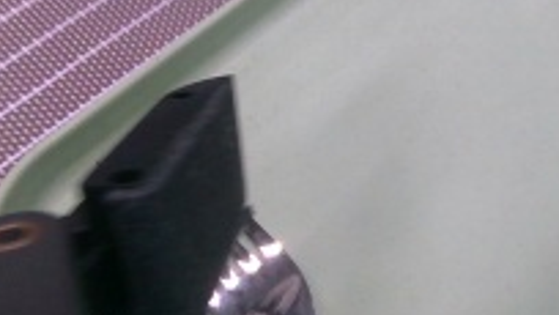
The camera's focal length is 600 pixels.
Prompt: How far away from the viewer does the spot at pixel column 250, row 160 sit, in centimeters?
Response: 16.7 centimeters

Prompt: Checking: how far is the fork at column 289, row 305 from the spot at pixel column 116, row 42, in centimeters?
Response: 9.2 centimeters

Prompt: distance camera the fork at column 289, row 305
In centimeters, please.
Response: 15.1 centimeters

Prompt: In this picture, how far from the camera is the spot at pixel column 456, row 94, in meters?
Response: 0.175 meters

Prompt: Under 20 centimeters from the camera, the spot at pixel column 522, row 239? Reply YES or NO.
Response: YES

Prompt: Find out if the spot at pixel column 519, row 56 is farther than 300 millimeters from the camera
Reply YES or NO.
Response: NO

